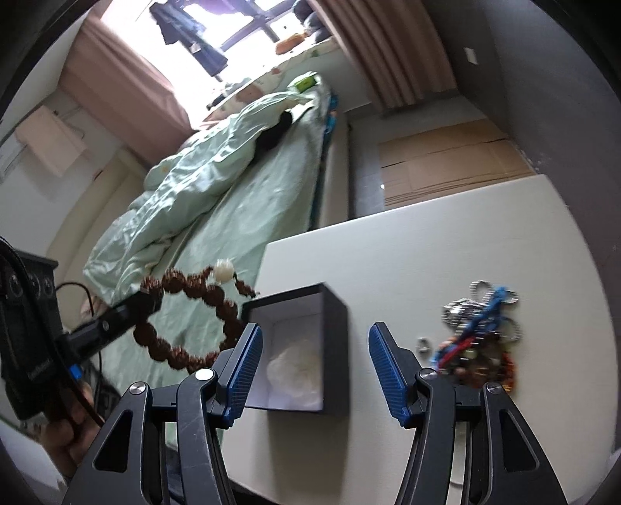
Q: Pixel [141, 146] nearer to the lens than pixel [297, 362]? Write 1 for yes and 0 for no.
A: 0
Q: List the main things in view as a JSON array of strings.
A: ["white table", "small dark box", "brown beaded bracelet", "pile of chains and colourful cords", "gripper fingers with blue tips", "hand", "bed with light green bedding", "curtains", "window", "flattened cardboard"]
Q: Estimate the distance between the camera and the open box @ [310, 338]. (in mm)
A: 248 mm.
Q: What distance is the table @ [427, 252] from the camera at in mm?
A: 233 mm.
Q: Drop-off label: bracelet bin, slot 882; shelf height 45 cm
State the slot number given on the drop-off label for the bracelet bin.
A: The bracelet bin's slot number is 882.
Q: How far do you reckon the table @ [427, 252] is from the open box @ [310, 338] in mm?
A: 154 mm.
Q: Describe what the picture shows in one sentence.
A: In a bedroom, a gripper with blue-tipped fingers faces a white table with a small box and a pile of jewellery-like items, while another gripper on the left holds a brown beaded bracelet.
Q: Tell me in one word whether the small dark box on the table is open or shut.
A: Open
